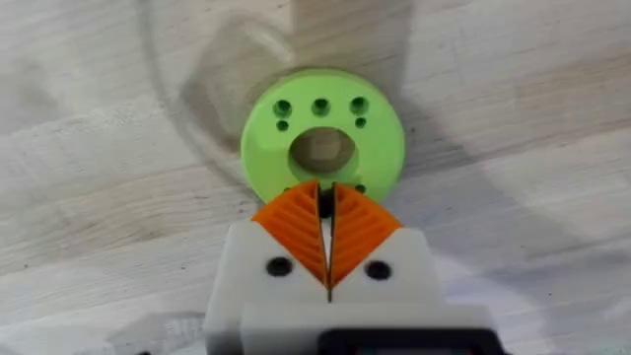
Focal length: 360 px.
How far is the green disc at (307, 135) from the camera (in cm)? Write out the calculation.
Actual size ≈ 8.4 cm
Endpoints: (242, 136), (403, 134)
Apparent size = √((403 − 242)² + (136 − 134)²) = 161 px
Distance = focal length × actual size ÷ apparent size = 360 × 8.4 ÷ 161 = 18.8 cm
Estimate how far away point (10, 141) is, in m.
0.207
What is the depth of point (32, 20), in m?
0.177
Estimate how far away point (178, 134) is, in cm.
20.7
